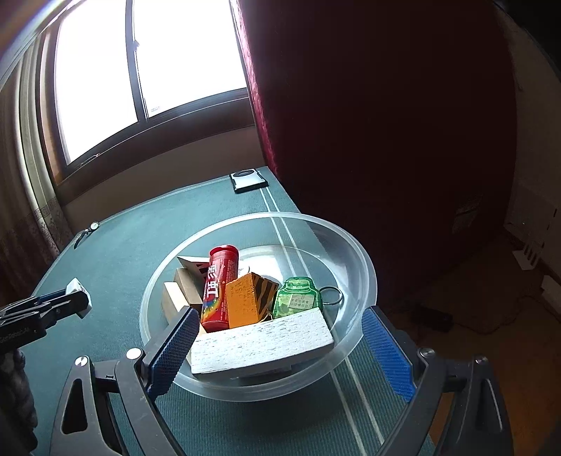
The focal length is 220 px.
If I'm looking through this camera, how far away is the spot at (343, 330)? Answer in a sentence.
I'd say 6.4in.
If I'm looking through this camera, how far away is the spot at (422, 233)? Answer in a sentence.
I'd say 29.1in.
If I'm looking through this camera, how far away is the bowl seen at (354, 246)? Answer in a sentence.
I'd say 8.1in.
If I'm looking through this camera, how far away is the spot at (346, 281)? Answer in a sentence.
I'd say 8.1in.
